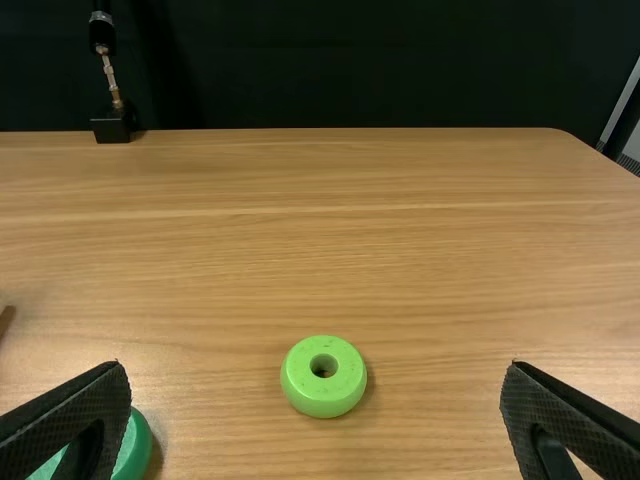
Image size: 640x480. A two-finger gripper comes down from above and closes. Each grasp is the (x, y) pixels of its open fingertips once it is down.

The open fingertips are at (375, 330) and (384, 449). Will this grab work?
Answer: No

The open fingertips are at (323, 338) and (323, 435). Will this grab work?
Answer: Yes

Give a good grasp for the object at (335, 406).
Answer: [[265, 377], [381, 387]]

